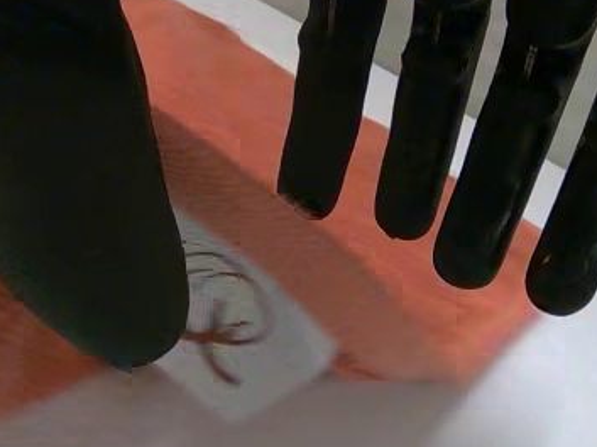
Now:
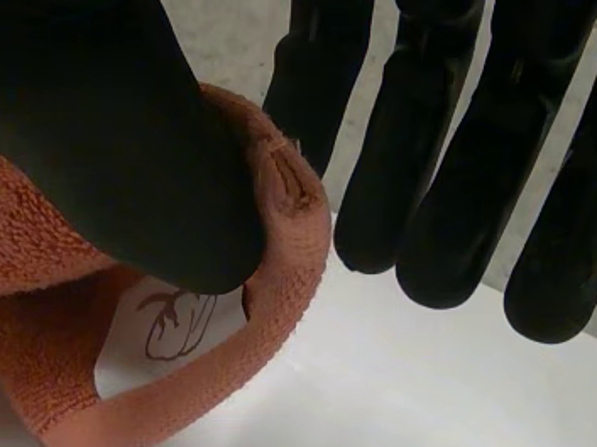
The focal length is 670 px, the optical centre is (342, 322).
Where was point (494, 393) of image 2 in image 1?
out of view
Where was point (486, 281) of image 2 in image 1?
out of view
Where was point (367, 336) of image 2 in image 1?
out of view
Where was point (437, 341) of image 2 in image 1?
out of view
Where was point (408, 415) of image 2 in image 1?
out of view
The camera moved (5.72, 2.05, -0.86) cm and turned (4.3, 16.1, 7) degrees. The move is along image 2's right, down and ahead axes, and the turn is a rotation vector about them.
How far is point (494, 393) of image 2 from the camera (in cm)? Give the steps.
In image 1: out of view, so can't triangulate
Depth: about 39.5 cm
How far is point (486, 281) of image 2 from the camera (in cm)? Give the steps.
In image 1: out of view, so can't triangulate
Depth: about 66.0 cm
